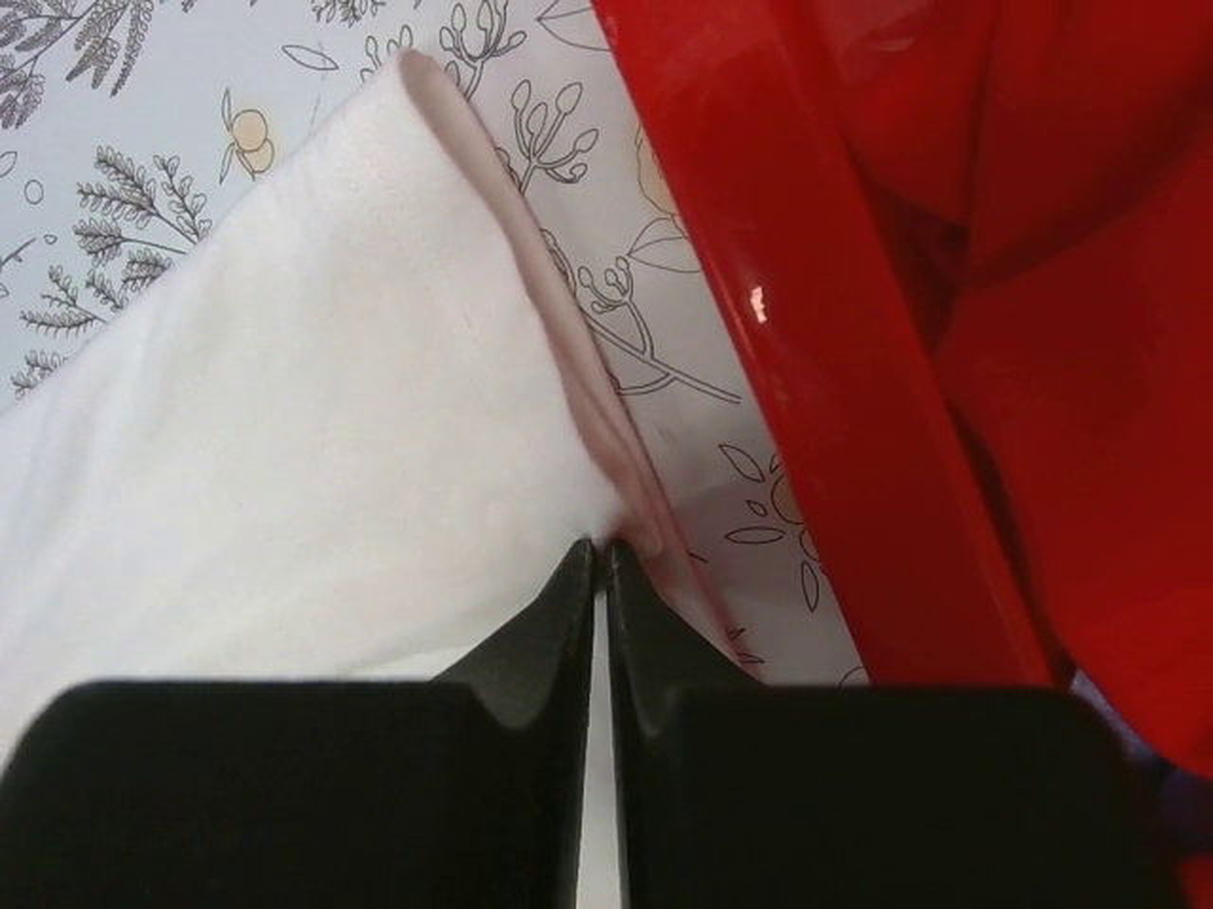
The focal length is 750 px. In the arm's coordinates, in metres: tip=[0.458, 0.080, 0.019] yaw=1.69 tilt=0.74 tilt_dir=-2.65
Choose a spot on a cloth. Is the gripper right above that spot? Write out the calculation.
Cloth: pixel (1037, 137)
Going straight down, the gripper lands at: (609, 549)
Offset right in the picture ≈ 0.064 m
Offset up in the picture ≈ 0.066 m
Picture right, in the arm's axes = (cos(yaw), sin(yaw)) = (cos(1.69), sin(1.69)) = (-0.119, 0.993)
Picture up, in the arm's axes = (-sin(yaw), cos(yaw)) = (-0.993, -0.119)
Move = offset right * picture right + offset up * picture up = 0.064 * (-0.119, 0.993) + 0.066 * (-0.993, -0.119) = (-0.073, 0.056) m
New position = tip + move = (0.458, 0.080) + (-0.073, 0.056) = (0.385, 0.136) m
Distance to move = sqrt((-0.073)^2 + 0.056^2) = 0.092 m
Lined up (within 0.02 m)? 0.092 >= 0.02, so no
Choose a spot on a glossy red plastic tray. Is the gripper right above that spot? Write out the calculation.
Glossy red plastic tray: pixel (730, 80)
Going straight down, the gripper lands at: (609, 549)
Offset right in the picture ≈ 0.037 m
Offset up in the picture ≈ 0.065 m
Picture right, in the arm's axes = (cos(yaw), sin(yaw)) = (cos(1.69), sin(1.69)) = (-0.119, 0.993)
Picture up, in the arm's axes = (-sin(yaw), cos(yaw)) = (-0.993, -0.119)
Move = offset right * picture right + offset up * picture up = 0.037 * (-0.119, 0.993) + 0.065 * (-0.993, -0.119) = (-0.069, 0.029) m
New position = tip + move = (0.458, 0.080) + (-0.069, 0.029) = (0.389, 0.109) m
Distance to move = sqrt((-0.069)^2 + 0.029^2) = 0.075 m
Lined up (within 0.02 m)? 0.075 >= 0.02, so no
